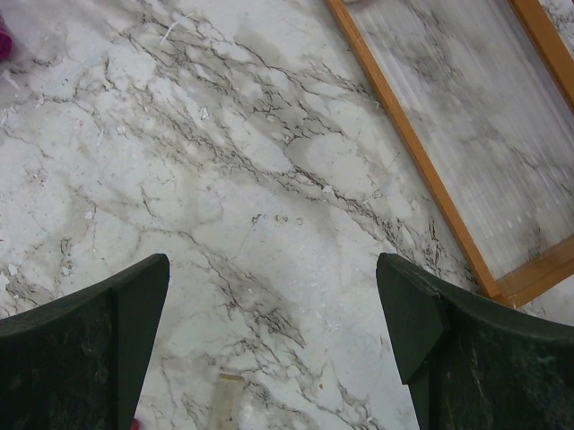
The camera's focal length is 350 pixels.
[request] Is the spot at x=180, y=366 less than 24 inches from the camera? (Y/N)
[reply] Y.
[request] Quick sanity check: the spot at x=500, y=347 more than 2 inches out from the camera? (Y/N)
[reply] Y.
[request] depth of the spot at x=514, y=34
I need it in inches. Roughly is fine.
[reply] About 13 inches.
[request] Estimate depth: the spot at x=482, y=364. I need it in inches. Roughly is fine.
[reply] About 3 inches.
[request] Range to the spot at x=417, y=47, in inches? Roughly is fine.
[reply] About 13 inches.
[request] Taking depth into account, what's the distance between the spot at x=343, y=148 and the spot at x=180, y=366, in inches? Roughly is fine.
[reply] About 9 inches.
